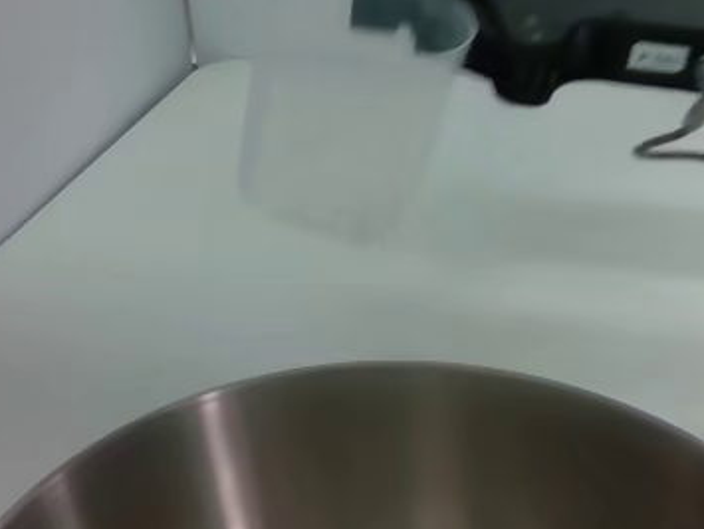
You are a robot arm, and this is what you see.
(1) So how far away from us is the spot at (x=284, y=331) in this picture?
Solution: 55.4 cm
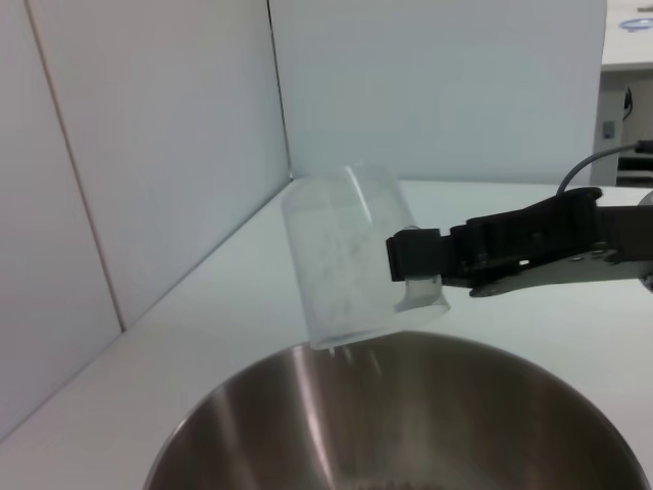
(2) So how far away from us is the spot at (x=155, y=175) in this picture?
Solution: 59.1 cm
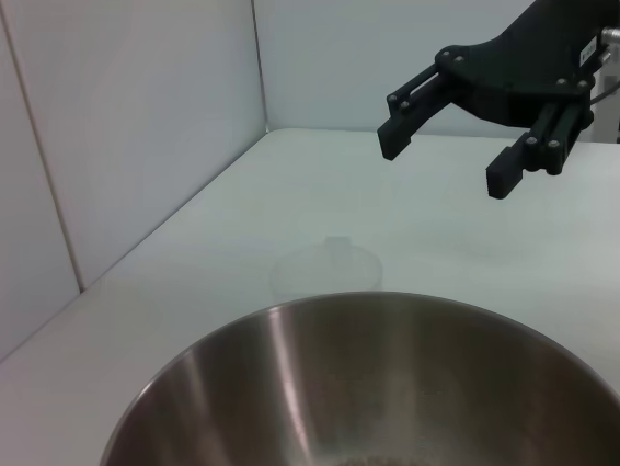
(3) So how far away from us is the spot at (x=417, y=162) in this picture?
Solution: 73.6 cm
